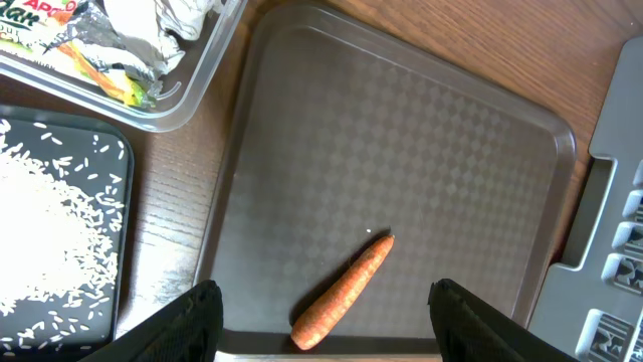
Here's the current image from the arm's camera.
longest extent of the carrot near <313, 326> (inches) ... 4.9
the carrot near <313, 326> camera range (inches) ... 11.2
width across the carrot near <313, 326> (inches) ... 0.9
